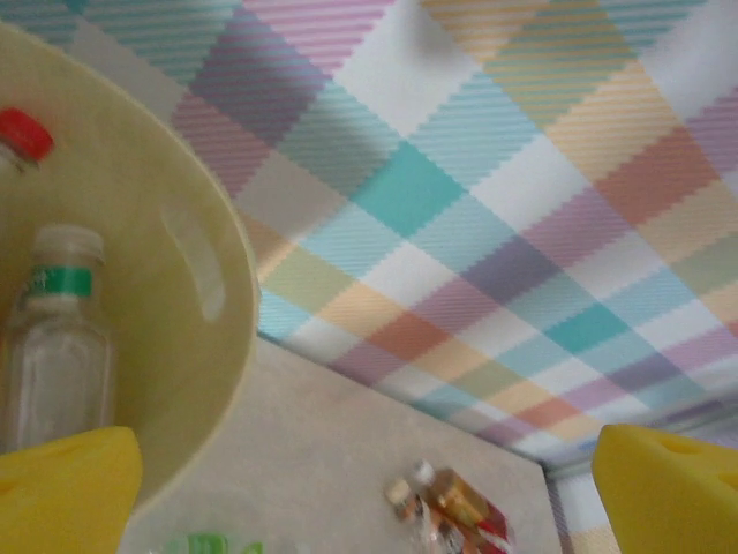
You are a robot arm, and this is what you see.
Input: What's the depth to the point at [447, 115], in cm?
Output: approximately 40.0 centimetres
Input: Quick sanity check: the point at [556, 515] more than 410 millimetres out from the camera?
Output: yes
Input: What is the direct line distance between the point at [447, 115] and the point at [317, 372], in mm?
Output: approximately 409 millimetres
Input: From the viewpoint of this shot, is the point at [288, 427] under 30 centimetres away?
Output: no
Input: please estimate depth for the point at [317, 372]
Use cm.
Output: approximately 66.2 centimetres
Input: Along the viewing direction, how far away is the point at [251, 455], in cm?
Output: approximately 52.4 centimetres
